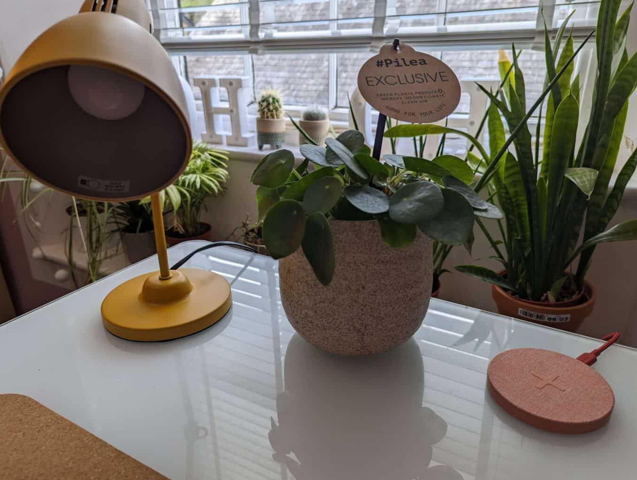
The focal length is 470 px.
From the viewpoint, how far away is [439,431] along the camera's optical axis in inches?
19.5

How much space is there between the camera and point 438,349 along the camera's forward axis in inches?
25.1

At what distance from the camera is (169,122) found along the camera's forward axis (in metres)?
0.53

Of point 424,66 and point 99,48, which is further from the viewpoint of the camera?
point 424,66

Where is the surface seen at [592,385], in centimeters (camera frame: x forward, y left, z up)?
(53, -31, -16)

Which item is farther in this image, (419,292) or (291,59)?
(291,59)

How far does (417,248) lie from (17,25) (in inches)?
60.1

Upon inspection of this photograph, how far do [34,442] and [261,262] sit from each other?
1.60 ft

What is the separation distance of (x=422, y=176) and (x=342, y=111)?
95 centimetres

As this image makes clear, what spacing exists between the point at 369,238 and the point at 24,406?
0.43 metres

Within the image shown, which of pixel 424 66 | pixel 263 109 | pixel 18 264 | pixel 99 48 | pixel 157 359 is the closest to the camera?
pixel 99 48

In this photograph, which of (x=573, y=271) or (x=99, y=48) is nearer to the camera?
(x=99, y=48)

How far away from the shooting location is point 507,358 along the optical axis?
1.90 feet

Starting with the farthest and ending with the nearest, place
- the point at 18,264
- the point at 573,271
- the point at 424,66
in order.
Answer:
the point at 18,264, the point at 573,271, the point at 424,66

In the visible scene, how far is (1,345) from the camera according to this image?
63 cm

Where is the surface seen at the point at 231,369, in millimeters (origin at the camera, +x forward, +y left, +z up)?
(595, 112, -165)

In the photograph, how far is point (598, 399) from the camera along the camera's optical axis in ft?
1.66

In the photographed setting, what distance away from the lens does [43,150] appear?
1.74 feet

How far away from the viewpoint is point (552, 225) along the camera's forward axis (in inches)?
33.8

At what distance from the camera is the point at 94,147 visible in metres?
0.56

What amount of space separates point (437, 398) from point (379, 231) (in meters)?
0.21

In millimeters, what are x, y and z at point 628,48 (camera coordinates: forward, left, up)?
(937, -623, 384)

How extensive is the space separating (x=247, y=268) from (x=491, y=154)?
0.54 meters
